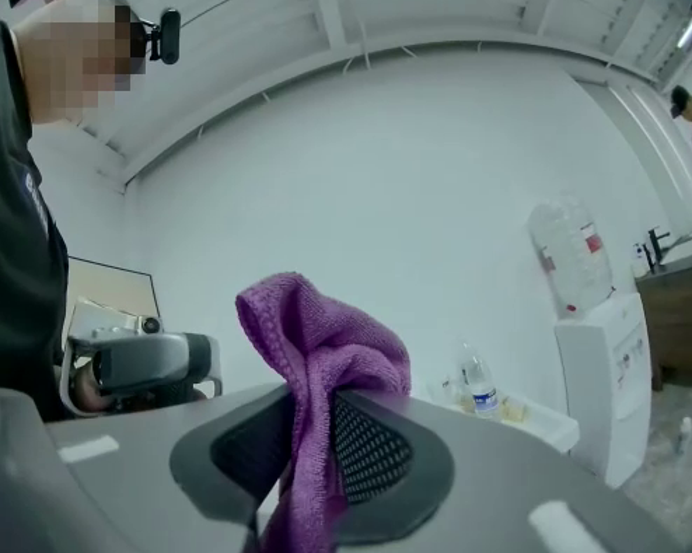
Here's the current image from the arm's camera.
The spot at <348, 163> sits 104.7 cm from the camera.
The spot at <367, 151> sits 104.4 cm from the camera.
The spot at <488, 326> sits 81.2 cm from the camera.
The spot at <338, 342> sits 9.3 cm from the camera.
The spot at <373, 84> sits 114.1 cm from the camera.
